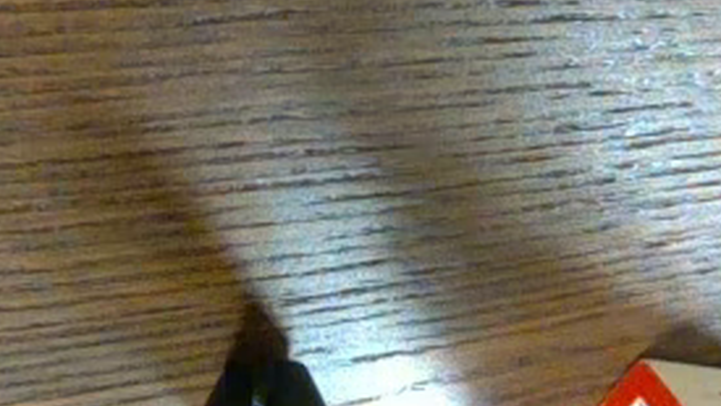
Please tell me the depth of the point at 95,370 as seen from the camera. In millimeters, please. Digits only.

90

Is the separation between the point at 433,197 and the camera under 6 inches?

yes

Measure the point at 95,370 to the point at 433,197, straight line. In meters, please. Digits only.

0.040

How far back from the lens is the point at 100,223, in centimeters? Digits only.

7.8

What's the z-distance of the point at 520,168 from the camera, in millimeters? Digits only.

92

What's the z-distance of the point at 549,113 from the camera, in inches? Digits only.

3.5

